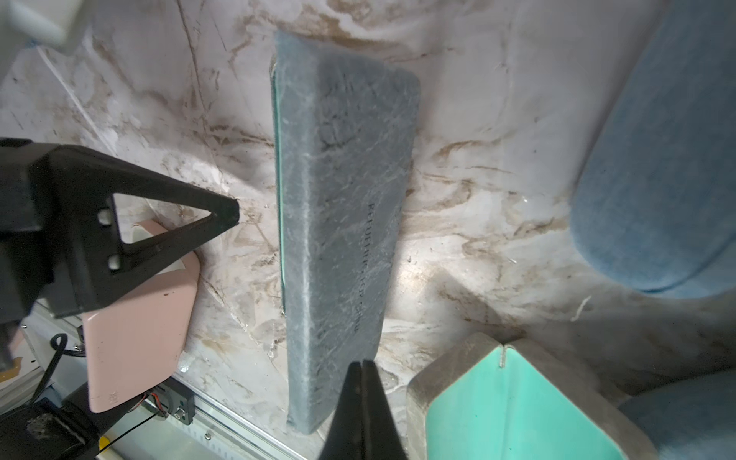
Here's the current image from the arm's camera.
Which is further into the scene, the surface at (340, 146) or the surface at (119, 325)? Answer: the surface at (119, 325)
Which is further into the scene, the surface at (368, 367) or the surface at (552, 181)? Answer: the surface at (552, 181)
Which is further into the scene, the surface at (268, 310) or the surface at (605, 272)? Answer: the surface at (268, 310)
